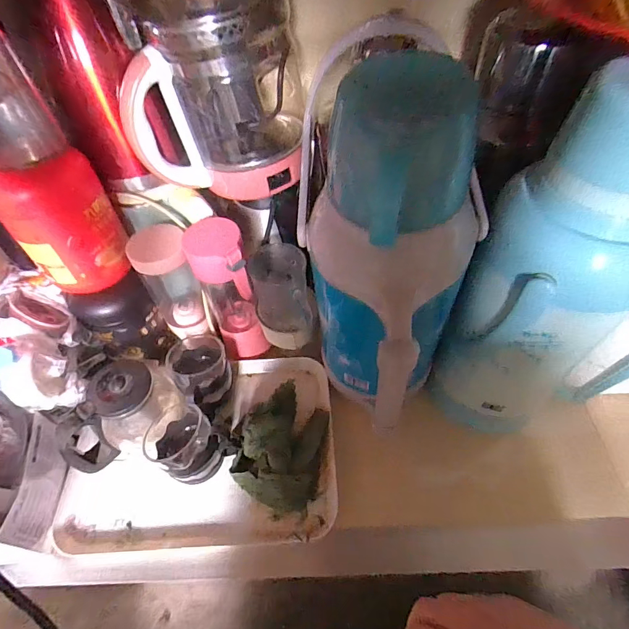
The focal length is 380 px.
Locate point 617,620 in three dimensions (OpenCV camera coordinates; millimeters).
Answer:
(408, 411, 515)

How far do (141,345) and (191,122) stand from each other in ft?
1.04

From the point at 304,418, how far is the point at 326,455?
60 mm

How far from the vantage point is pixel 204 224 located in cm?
47.0

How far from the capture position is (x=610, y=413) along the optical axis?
571 mm

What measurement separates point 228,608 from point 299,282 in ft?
1.51

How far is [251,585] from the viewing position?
1.777ft

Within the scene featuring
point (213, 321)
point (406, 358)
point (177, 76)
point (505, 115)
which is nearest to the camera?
point (406, 358)

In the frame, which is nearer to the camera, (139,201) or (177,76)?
(177,76)

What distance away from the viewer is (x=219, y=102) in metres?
0.43

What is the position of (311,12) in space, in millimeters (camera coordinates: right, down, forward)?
(-5, -420, 531)

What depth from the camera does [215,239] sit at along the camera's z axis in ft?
1.48

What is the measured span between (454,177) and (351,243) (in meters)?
0.10

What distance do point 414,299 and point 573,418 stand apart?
0.41 metres

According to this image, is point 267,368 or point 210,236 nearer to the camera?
point 210,236

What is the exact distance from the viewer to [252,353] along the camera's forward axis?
603 millimetres

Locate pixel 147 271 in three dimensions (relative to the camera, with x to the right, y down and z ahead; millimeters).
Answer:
(-205, -53, 471)

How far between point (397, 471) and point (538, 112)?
61.7 cm

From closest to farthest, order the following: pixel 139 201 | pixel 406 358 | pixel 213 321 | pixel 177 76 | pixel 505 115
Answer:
pixel 406 358
pixel 177 76
pixel 505 115
pixel 139 201
pixel 213 321

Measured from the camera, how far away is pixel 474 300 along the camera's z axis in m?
0.40

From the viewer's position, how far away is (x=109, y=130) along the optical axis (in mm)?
443

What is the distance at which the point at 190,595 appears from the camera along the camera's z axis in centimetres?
53.7

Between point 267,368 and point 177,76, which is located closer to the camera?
point 177,76
